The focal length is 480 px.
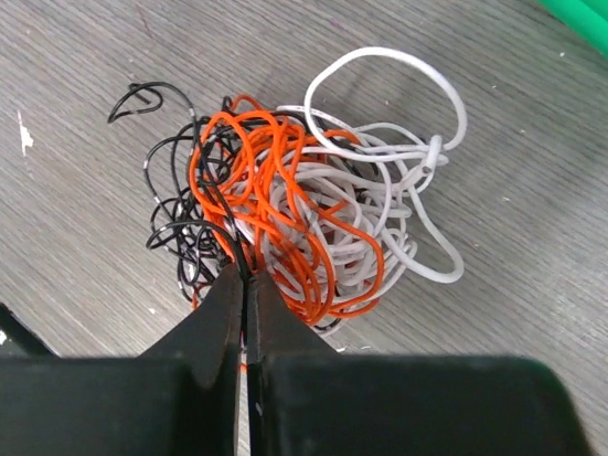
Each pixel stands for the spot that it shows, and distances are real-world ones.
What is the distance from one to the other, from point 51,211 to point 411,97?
188 millimetres

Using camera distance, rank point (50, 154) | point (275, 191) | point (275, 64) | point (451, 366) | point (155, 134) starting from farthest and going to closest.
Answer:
point (50, 154), point (155, 134), point (275, 64), point (275, 191), point (451, 366)

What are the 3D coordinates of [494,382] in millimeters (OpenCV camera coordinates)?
(13, 11, 34)

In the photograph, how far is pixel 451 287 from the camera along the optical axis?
0.613ft

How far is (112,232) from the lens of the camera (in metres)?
0.231

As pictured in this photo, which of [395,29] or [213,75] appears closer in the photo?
[395,29]

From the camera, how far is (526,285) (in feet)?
0.587

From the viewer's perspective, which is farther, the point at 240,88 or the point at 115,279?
the point at 115,279

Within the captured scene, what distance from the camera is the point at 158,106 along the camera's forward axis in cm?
20.9

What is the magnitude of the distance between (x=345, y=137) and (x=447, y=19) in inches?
2.21

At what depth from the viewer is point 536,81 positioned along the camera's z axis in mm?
165

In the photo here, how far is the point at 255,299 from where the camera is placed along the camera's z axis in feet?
0.365

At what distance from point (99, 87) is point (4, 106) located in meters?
0.066

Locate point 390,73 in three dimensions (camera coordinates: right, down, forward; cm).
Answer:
(3.1, -5.7, 17.7)

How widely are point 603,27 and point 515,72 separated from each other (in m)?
0.038

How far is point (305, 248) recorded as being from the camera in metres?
0.143

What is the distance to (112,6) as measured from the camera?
206mm

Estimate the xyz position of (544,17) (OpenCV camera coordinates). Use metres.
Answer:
(0.077, -0.068, 0.160)

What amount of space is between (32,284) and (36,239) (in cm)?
2.8

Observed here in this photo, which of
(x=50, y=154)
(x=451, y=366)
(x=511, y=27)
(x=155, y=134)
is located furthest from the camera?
(x=50, y=154)

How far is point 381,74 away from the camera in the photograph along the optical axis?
0.178m

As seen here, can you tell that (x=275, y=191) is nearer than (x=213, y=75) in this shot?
Yes
